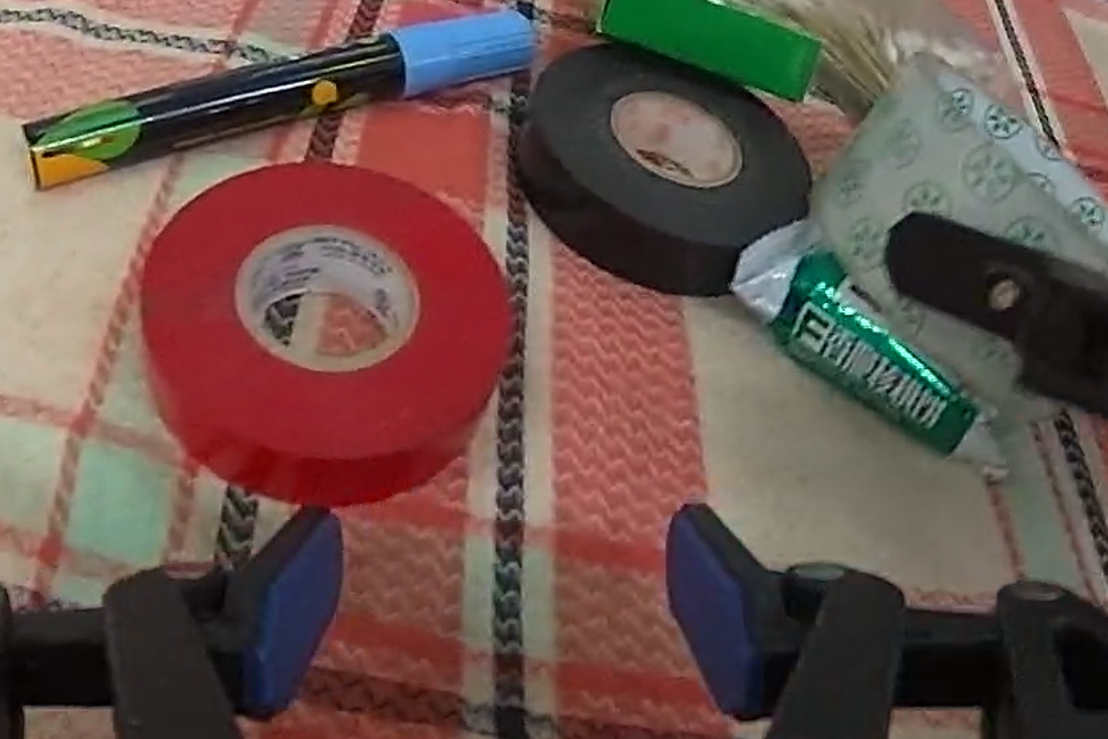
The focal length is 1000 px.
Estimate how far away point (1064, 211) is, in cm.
18.5
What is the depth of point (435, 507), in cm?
18.7
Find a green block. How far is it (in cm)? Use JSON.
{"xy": [656, 13], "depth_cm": 25.9}
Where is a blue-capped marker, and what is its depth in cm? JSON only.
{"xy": [457, 49], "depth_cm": 25.9}
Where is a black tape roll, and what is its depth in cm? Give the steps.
Pixel: (648, 164)
Endpoints: (528, 119), (783, 225)
Size in the image = sqrt((783 - 528)**2 + (225 - 119)**2) = 276 px
True size ~ 6.9 cm
Distance from the camera = focal length * true size / size in the image = 1000 * 6.9 / 276 = 25.0 cm
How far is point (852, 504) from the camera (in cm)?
20.8
